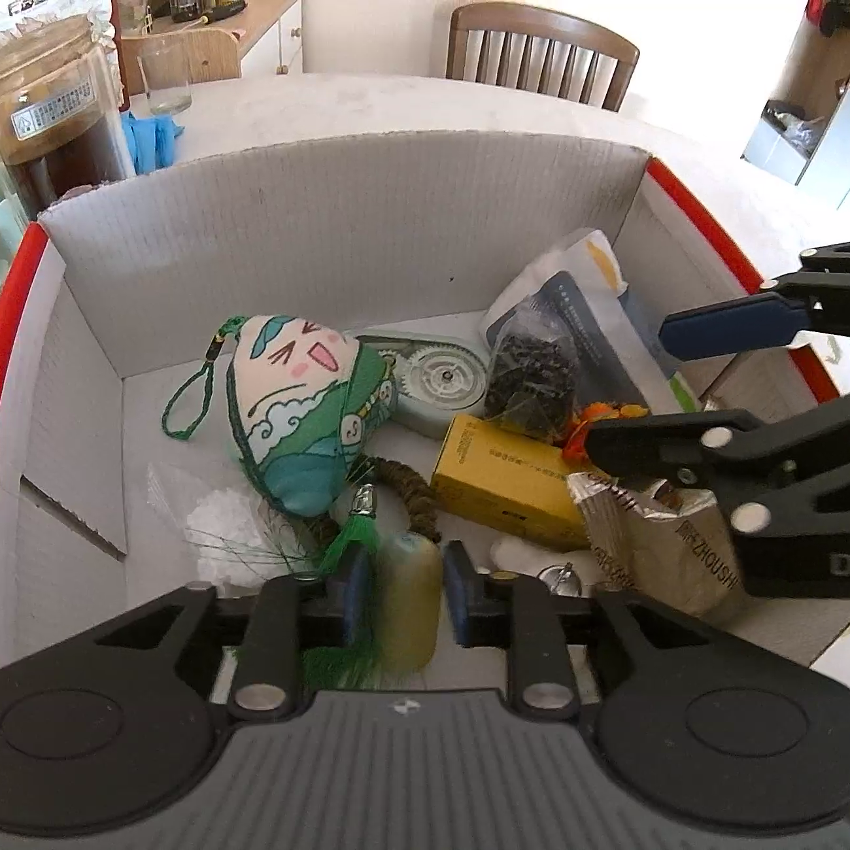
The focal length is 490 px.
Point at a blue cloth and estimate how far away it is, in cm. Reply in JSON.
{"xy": [150, 136], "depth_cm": 31.5}
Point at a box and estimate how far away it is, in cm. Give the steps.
Location: (499, 479)
Endpoints: (501, 531), (535, 440)
Span in pixels = √((535 − 501)² + (531 − 440)²) = 97 px
True span ≈ 3.8 cm
Depth = focal length × true span ÷ span in pixels = 490 × 3.8 ÷ 97 = 19.2 cm
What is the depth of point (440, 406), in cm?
21.5
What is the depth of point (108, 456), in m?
0.189
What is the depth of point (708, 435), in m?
0.097
